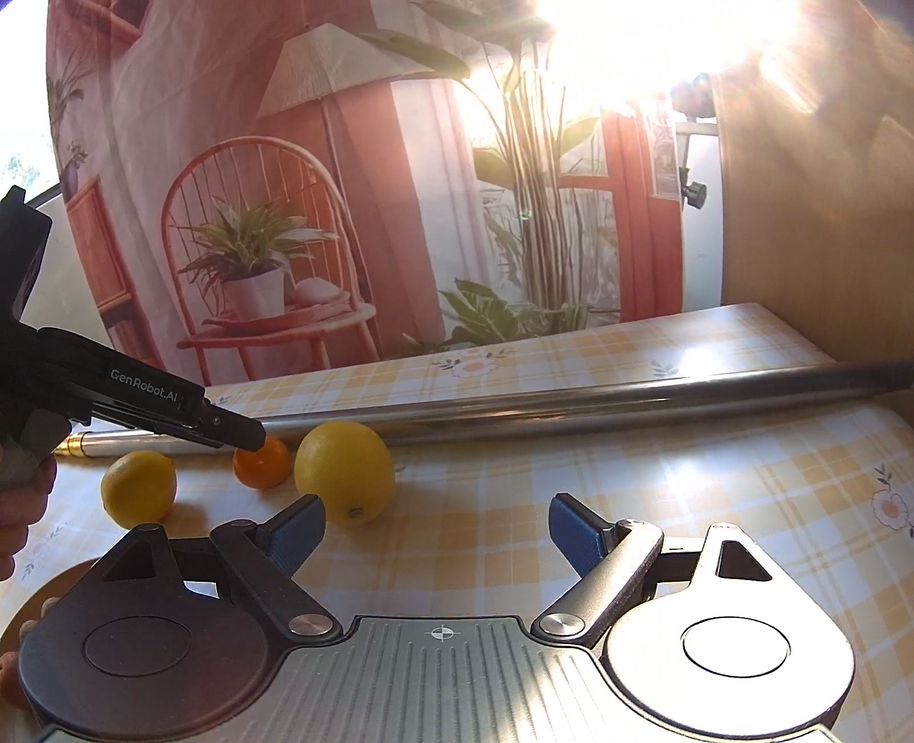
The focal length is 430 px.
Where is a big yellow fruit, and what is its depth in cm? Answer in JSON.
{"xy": [344, 463], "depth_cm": 20.4}
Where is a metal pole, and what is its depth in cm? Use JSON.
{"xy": [693, 398], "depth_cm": 22.6}
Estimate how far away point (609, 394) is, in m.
0.240
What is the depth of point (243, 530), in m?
0.094
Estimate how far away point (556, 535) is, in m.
0.132
